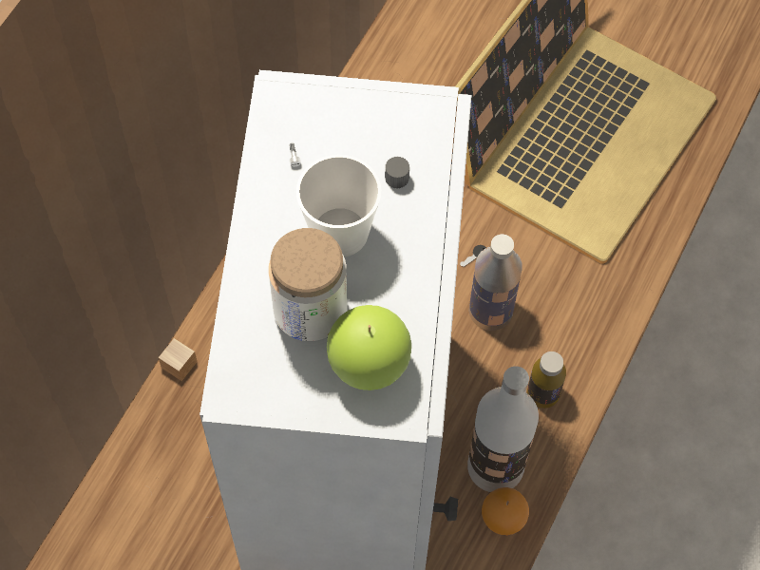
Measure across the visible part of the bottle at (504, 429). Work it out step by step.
Real size ≈ 7.3 cm
Edges: (475, 422), (533, 436)
Apparent size = √((533 - 475)² + (436 - 422)²) = 60 px
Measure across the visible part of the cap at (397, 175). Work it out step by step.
Real size ≈ 3.2 cm
Edges: (397, 156), (397, 187)
Apparent size = 187 - 156 = 31 px
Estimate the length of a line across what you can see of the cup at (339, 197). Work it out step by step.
Real size ≈ 8.5 cm
Edges: (305, 169), (372, 223)
Apparent size = √((372 - 305)² + (223 - 169)²) = 86 px
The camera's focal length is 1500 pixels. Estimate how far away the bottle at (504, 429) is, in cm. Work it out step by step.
Depth = focal length × real size / apparent size = 1500 × 7.3 / 60 = 182.5 cm
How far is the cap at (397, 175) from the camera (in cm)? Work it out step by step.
Depth = focal length × real size / apparent size = 1500 × 3.2 / 31 = 154.8 cm
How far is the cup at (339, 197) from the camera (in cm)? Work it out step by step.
Depth = focal length × real size / apparent size = 1500 × 8.5 / 86 = 148.3 cm
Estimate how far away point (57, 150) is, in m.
2.107
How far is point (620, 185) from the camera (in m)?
2.193
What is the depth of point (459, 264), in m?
2.145
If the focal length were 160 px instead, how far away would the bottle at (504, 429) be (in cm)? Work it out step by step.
Depth = focal length × real size / apparent size = 160 × 7.3 / 60 = 19.5 cm
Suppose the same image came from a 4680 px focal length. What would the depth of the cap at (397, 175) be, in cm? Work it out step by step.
Depth = focal length × real size / apparent size = 4680 × 3.2 / 31 = 483.1 cm
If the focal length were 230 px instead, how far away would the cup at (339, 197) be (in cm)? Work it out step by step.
Depth = focal length × real size / apparent size = 230 × 8.5 / 86 = 22.7 cm
